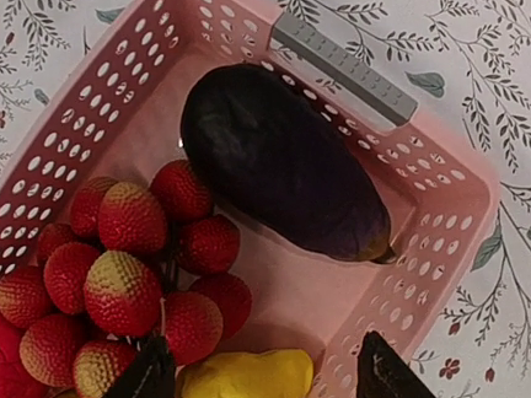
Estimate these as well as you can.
**Question:** To get the tool pointing straight at the pink basket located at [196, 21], which way do I go and by how much?
1) right 3.9cm and up 4.7cm
2) left 3.9cm and up 4.7cm
3) right 3.9cm and down 4.7cm
4) left 3.9cm and down 4.7cm
**Answer:** 2

**Question:** To get the tool pointing straight at the grey handle located at [294, 33], which way do I go and by how much?
1) right 1.6cm and up 4.9cm
2) right 1.6cm and down 4.9cm
**Answer:** 1

**Question:** If the end effector travels 8cm straight along where it's pointed, does it stop short of the grey handle located at [294, 33]?
1) No
2) Yes
**Answer:** 2

**Question:** Quick check: fingertips to the pink basket, along the approach axis, how far?
1) 37.8cm
2) 19.1cm
3) 13.6cm
4) 26.8cm
**Answer:** 2

